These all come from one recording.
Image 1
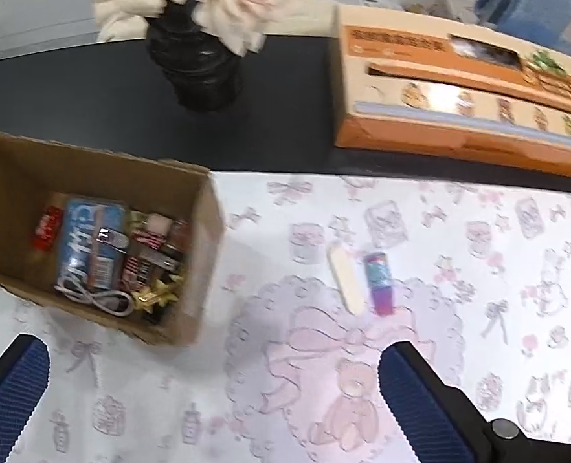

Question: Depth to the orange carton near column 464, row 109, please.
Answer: 0.342 m.

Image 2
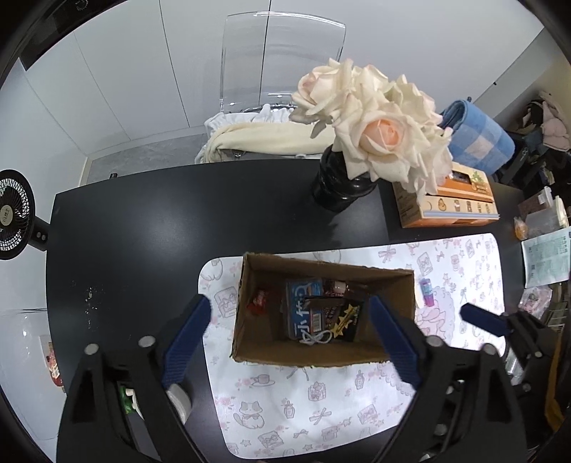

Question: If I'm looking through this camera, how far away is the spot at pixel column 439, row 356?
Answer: 0.064 m.

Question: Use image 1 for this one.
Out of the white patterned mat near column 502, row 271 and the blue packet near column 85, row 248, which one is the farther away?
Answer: The white patterned mat.

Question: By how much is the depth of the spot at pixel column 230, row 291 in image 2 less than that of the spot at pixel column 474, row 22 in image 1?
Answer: 0.769 m.

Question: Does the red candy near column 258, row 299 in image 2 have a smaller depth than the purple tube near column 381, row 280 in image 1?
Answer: Yes.

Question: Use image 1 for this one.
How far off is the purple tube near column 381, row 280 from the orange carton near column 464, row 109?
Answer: 0.180 m.

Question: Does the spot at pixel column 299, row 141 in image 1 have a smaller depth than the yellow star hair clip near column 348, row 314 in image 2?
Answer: No.

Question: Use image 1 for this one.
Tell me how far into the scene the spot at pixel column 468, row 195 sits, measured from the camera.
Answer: 0.396 m.

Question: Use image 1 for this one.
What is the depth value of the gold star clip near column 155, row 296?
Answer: 0.323 m.

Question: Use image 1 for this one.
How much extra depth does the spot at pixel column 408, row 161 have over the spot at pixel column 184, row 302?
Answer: 0.167 m.

